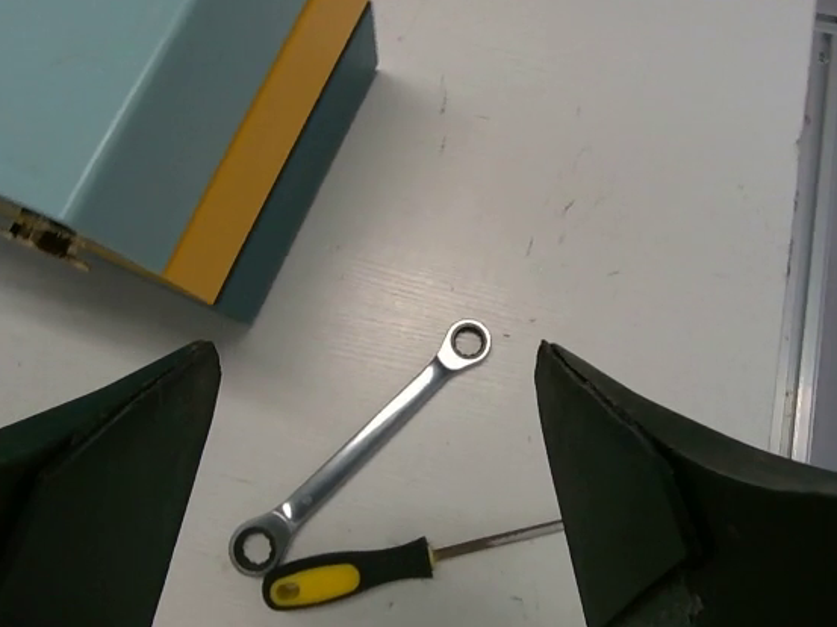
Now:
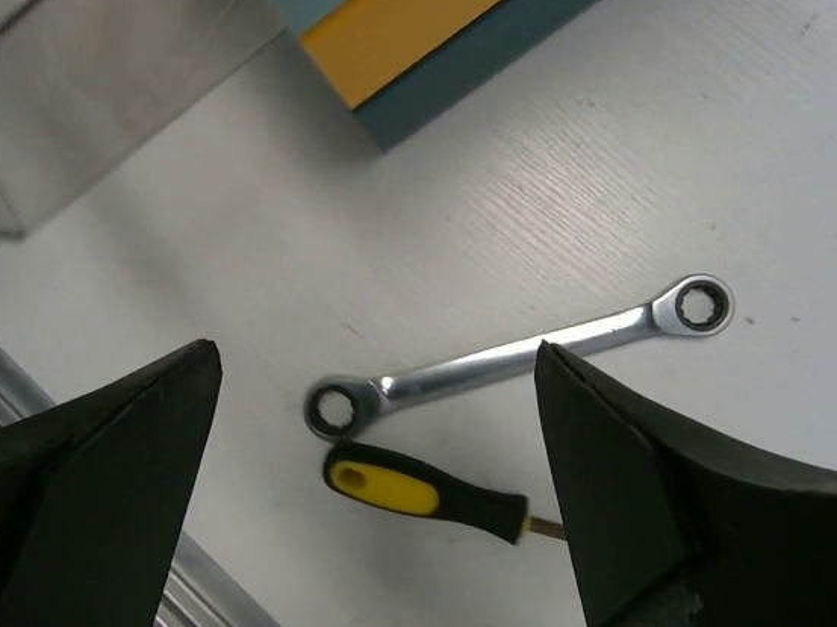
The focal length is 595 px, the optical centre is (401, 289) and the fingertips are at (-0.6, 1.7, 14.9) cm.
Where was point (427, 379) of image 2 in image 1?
[314, 488]
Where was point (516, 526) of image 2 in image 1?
[427, 563]
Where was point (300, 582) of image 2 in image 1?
out of view
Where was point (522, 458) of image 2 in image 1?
[409, 512]
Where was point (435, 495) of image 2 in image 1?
[355, 571]
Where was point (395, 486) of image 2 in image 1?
[323, 579]
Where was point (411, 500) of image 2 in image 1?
[339, 584]
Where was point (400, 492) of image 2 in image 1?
[328, 582]
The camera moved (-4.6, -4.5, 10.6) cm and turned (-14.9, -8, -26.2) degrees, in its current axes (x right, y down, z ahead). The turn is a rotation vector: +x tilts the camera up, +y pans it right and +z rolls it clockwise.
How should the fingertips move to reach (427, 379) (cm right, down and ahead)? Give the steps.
Match in image 1: (314, 488)
Lens distortion: small
Corrected for the turn = (314, 488) rotated by (14.9, 8, 26.2) degrees = (357, 293)
Shift in y = 293 - 379 = -86 px
Pixels from centre = 293 - 289 = 4 px
Depth = (focal length * move down - pixels from centre * move ahead) / shift = (595 * (-4.5) - 4 * 10.6) / (-86) = (-2677.5 - 42.4) / (-86) = -2719.9 / (-86) = 31.6 cm
Right of the camera = (x - centre x) * depth / focal length = (427 - 401) * 31.6 / 595 = 1.4 cm
Down from the camera = (y - centre y) * depth / focal length = (379 - 289) * 31.6 / 595 = 4.8 cm
From the fingertips = (right, down, depth) - fingertips = (1.4, 4.8, 31.6) - (-0.6, 1.7, 14.9) = (2.0, 3.1, 16.7) cm
If I closed now, would that point be between the fingertips? no
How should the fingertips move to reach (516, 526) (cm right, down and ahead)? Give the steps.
Match in image 1: (427, 563)
Lens distortion: small
Corrected for the turn = (427, 563) rotated by (14.9, 8, 26.2) degrees = (422, 400)
Shift in y = 400 - 526 = -126 px
Pixels from centre = 400 - 289 = 111 px
Depth = (focal length * move down - pixels from centre * move ahead) / shift = (595 * (-4.5) - 111 * 10.6) / (-126) = (-2677.5 - 1176.6) / (-126) = -3854.1 / (-126) = 30.6 cm
Right of the camera = (x - centre x) * depth / focal length = (516 - 401) * 30.6 / 595 = 5.9 cm
Down from the camera = (y - centre y) * depth / focal length = (526 - 289) * 30.6 / 595 = 12.2 cm
From the fingertips = (right, down, depth) - fingertips = (5.9, 12.2, 30.6) - (-0.6, 1.7, 14.9) = (6.5, 10.5, 15.7) cm
If I closed now, would that point be between the fingertips? no
